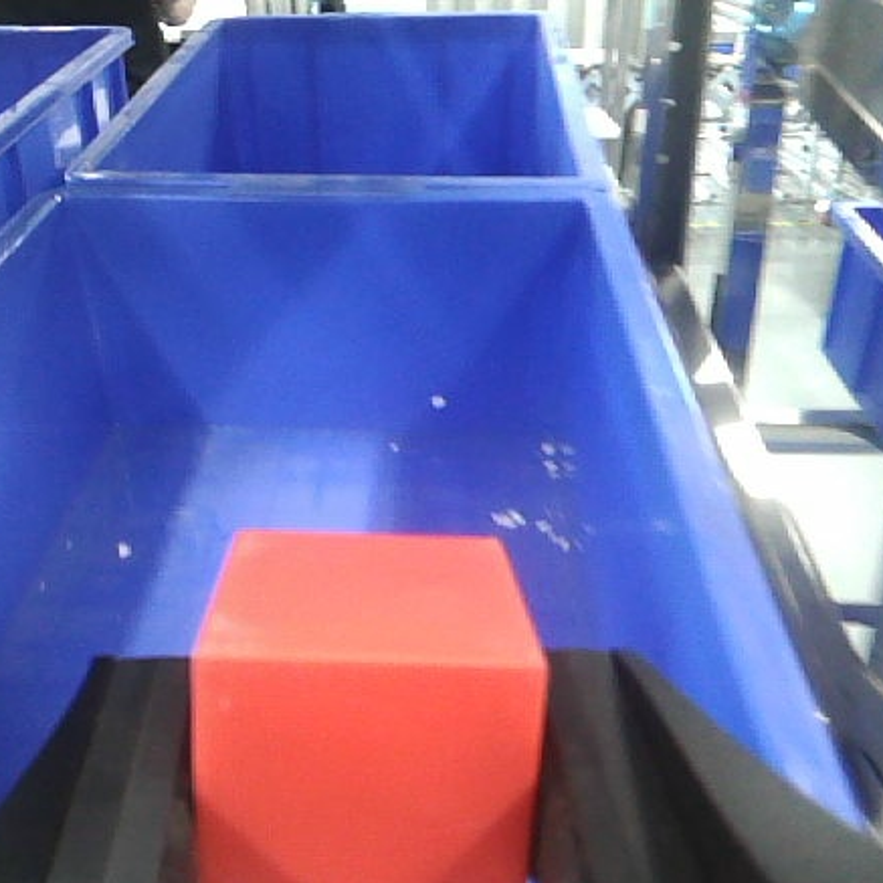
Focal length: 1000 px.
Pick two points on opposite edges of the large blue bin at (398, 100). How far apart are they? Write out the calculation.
Real size ≈ 33.7 cm
Opposite edges: (131, 104), (583, 98)
Apparent size = √((583 − 131)² + (104 − 98)²) = 452 px
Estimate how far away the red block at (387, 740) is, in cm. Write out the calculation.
Real size ≈ 3.4 cm
Opposite edges: (194, 735), (540, 745)
Apparent size = √((540 − 194)² + (745 − 735)²) = 346 px
Depth = focal length × real size / apparent size = 1000 × 3.4 / 346 = 9.8 cm
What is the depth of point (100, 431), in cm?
66.4
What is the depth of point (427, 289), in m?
0.622
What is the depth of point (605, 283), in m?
0.512
